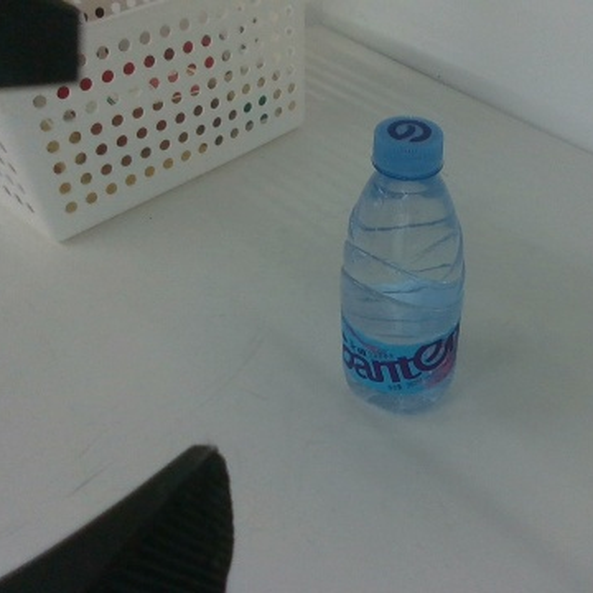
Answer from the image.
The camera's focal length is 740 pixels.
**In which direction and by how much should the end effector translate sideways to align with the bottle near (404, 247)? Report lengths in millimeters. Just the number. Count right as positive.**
-12

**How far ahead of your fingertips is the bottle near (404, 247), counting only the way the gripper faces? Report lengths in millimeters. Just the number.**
225

